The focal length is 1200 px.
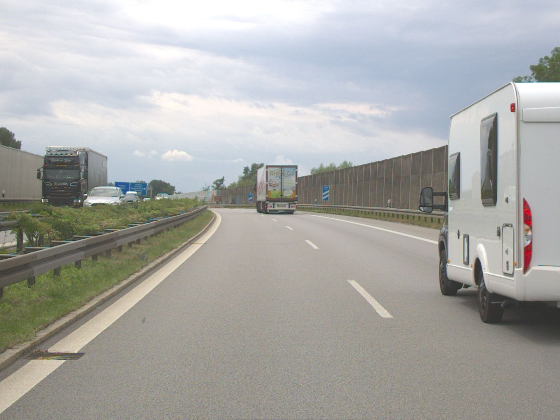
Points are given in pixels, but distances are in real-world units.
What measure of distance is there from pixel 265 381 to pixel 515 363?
2400 millimetres

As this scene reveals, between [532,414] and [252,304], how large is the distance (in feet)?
27.0

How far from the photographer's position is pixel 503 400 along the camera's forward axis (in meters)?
8.85

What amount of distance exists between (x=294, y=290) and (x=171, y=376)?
8571 millimetres

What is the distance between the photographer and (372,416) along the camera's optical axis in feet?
26.7

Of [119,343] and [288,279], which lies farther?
[288,279]

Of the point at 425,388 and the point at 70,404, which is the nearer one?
the point at 70,404

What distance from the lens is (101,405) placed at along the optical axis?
28.1ft

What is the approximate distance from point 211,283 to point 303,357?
8726mm

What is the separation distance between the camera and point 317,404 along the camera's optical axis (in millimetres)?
8622

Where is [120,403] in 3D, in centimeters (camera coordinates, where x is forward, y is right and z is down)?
(859, -114, 138)

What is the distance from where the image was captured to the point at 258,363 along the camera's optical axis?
10603 millimetres

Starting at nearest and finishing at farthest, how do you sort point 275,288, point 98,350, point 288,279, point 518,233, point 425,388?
point 425,388 → point 98,350 → point 518,233 → point 275,288 → point 288,279

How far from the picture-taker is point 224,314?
14.7 meters

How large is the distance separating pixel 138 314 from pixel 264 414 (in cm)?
654

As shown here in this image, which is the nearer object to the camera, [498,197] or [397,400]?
[397,400]

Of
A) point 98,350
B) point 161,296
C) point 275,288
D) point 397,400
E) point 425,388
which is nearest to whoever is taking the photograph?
point 397,400

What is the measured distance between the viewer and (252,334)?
500 inches

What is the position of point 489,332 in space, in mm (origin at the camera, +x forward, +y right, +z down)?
(12982, 2268, 1320)

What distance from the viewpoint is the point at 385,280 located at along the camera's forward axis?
20.1 meters

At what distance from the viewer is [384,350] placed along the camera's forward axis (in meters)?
11.5

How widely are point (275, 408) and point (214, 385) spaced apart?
1101 mm

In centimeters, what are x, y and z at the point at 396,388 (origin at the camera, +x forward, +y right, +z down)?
(920, 89, 136)
